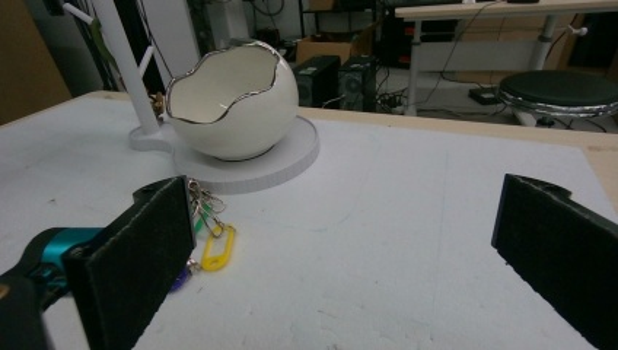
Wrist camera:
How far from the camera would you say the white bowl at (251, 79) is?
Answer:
about 35.4 cm
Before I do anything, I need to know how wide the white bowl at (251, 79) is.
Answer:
about 12.3 cm
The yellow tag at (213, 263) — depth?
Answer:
about 23.3 cm
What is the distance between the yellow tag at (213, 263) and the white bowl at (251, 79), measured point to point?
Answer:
about 21.0 cm
